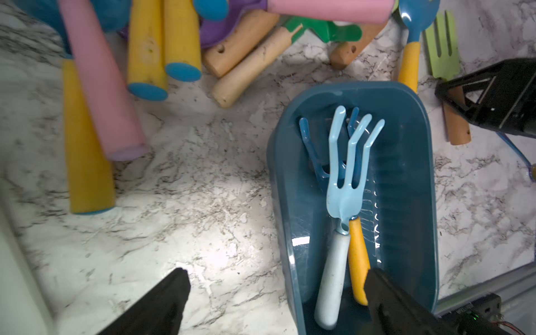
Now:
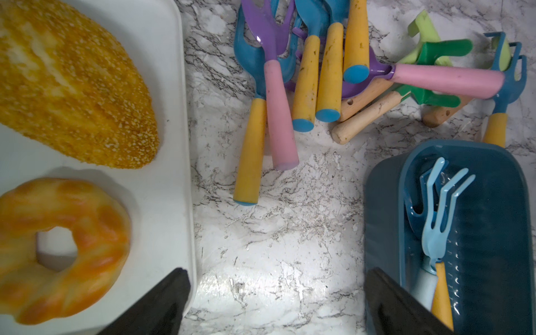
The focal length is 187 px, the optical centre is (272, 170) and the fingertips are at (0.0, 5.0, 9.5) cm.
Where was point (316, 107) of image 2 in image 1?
[163, 62]
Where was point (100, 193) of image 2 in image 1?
out of view
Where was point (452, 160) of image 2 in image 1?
[361, 107]
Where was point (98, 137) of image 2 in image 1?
out of view
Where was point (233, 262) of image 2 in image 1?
[107, 281]
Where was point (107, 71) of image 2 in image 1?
out of view
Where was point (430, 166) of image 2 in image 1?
[331, 118]
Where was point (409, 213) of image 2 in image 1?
[319, 174]
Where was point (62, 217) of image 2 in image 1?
out of view
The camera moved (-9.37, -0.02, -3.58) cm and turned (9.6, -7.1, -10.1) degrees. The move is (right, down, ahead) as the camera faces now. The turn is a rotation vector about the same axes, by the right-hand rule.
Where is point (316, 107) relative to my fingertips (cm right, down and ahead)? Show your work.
Match in image 1: (163, 62)
Lens distortion: small
Corrected for the turn = (163, 62) rotated by (-9.6, 7.1, 10.1) degrees = (214, 92)
Parallax in x = 214 − 316 = -102 px
Pixels from centre = 214 − 272 = -58 px
Depth = (focal length × move right − pixels from centre × move ahead) / parallax = (187 × (-9.37) − (-58) × (-3.58)) / (-102) = (-1752.19 − 207.64) / (-102) = -1959.83 / (-102) = 19.2 cm
Right of the camera ≈ 4.5 cm
Down from the camera ≈ -6.0 cm
From the fingertips = (right, down, depth) − fingertips = (4.5, -6.0, 19.2) − (0.0, 5.0, 9.5) = (4.5, -11.0, 9.7) cm
If I closed now, would that point be between the fingertips? no
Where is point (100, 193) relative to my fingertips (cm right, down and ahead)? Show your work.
Match in image 1: out of view, so can't triangulate
Estimated depth ≈ 15.8 cm
Right of the camera ≈ -14.6 cm
Down from the camera ≈ 1.8 cm
From the fingertips = (right, down, depth) − fingertips = (-14.6, 1.8, 15.8) − (0.0, 5.0, 9.5) = (-14.6, -3.2, 6.3) cm
If I closed now, would that point be between the fingertips? no
